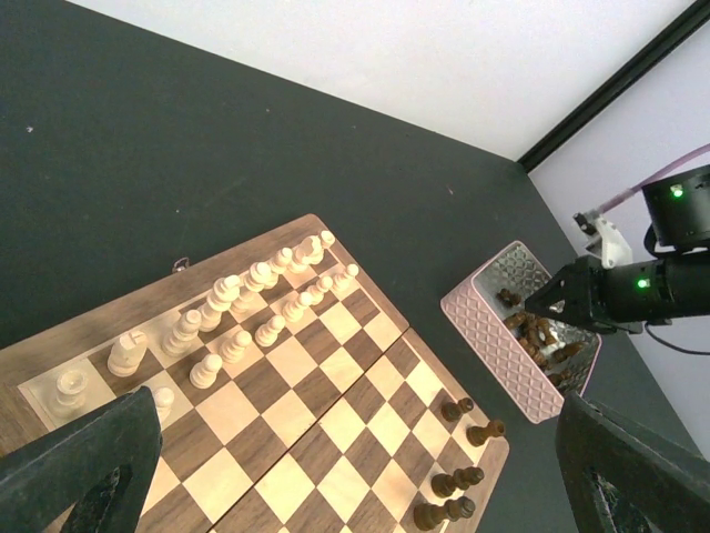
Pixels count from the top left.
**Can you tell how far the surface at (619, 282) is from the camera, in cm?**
approx. 41.3 centimeters

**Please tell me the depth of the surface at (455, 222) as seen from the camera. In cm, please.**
approx. 62.0 centimeters

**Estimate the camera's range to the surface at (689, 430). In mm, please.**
approx. 699 millimeters

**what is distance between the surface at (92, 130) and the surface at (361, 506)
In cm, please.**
approx. 36.4 centimeters

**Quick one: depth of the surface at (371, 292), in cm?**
approx. 40.5 centimeters

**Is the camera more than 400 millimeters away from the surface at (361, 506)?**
no

